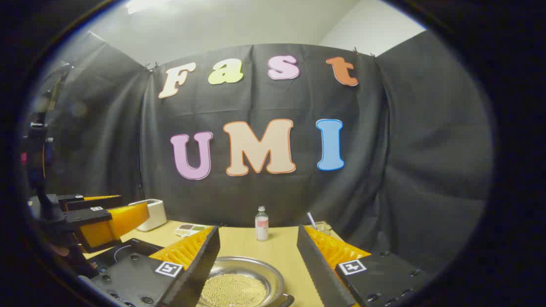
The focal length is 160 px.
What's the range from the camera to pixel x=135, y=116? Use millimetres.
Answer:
753 mm
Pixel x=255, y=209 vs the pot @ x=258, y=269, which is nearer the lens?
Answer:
the pot @ x=258, y=269
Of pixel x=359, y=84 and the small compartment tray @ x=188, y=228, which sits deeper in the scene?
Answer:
pixel x=359, y=84
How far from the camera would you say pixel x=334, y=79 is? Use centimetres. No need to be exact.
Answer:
85 cm
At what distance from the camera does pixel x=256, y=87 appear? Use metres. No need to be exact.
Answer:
0.84 m
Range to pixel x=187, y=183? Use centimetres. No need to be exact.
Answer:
82 cm
